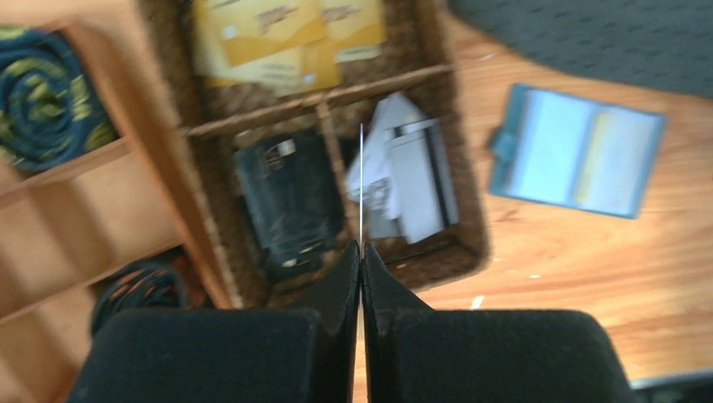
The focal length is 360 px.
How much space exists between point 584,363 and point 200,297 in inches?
11.32

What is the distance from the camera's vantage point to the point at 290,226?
0.31m

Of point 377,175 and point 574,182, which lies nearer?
point 377,175

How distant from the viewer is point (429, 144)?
1.006 feet

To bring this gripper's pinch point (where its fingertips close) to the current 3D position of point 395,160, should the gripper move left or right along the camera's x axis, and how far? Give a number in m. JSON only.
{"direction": "right", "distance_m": 0.027}

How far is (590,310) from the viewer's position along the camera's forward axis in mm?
376

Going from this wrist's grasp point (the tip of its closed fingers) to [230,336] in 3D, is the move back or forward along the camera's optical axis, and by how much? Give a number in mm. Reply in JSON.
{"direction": "back", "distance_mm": 117}

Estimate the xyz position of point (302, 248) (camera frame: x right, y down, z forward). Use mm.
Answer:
(-53, 38, 314)

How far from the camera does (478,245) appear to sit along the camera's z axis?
0.935 feet

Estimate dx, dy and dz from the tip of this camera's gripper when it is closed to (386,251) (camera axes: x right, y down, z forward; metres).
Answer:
(0.022, 0.024, 0.189)

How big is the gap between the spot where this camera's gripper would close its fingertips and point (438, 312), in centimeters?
11.6

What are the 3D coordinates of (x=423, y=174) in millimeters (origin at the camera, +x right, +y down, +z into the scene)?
(51, -26, 307)

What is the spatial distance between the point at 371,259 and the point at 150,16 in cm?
23.4

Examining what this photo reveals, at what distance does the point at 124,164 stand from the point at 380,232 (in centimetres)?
22.7

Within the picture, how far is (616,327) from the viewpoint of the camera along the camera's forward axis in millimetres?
382

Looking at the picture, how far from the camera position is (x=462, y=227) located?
1.024 ft

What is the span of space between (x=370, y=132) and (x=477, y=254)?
130mm

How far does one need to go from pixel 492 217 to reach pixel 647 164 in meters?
0.16

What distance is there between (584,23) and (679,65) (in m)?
0.10

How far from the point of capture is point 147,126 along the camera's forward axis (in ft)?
0.94

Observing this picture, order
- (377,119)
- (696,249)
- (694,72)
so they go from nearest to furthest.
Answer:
(377,119), (694,72), (696,249)

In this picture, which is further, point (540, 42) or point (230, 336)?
point (540, 42)

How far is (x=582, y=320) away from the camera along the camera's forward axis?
0.03 metres

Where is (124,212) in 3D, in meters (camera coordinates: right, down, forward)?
(-0.207, 0.007, 0.313)

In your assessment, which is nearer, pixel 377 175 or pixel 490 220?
pixel 377 175

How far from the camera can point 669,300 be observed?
1.255 feet

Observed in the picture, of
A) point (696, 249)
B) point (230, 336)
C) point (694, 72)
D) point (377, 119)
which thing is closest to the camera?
point (230, 336)
